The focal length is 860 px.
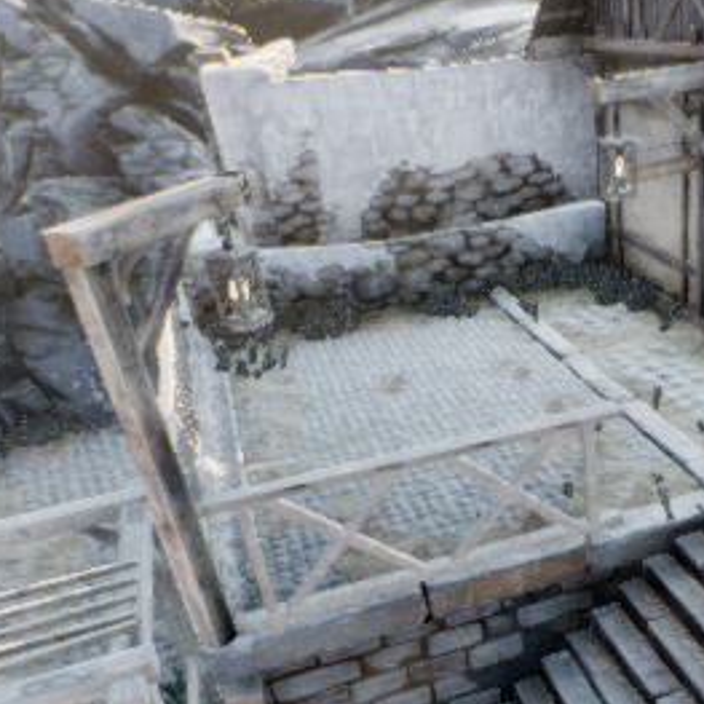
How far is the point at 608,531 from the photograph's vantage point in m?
6.55

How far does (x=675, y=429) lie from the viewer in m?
7.75

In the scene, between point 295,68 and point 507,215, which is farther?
point 295,68

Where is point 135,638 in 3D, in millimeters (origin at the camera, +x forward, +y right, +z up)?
(6952, -1697, -2322)

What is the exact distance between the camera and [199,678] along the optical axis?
9.66 m

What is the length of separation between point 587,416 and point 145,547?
4450 mm

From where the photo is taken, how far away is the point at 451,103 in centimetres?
1223

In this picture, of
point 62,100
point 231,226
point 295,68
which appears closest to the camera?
point 231,226

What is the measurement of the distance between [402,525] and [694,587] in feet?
8.16

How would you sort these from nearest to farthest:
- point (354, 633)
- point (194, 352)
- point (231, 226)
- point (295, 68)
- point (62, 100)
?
point (354, 633), point (194, 352), point (231, 226), point (62, 100), point (295, 68)

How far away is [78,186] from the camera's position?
1961cm

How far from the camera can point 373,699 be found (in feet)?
21.8

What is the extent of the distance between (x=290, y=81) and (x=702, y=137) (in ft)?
19.0

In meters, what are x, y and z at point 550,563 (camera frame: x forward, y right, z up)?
(6.39, 1.56, -1.66)

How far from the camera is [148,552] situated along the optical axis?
27.1ft

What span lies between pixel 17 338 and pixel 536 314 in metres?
12.4

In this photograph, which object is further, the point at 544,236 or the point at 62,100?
the point at 62,100

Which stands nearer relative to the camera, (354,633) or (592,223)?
(354,633)

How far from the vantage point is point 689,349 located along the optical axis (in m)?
9.54

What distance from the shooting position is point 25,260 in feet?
63.9

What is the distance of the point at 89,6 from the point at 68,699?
1869 centimetres

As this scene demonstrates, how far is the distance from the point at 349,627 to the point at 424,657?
0.79 metres

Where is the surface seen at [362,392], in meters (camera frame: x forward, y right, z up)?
(10.06, 0.18, -0.51)
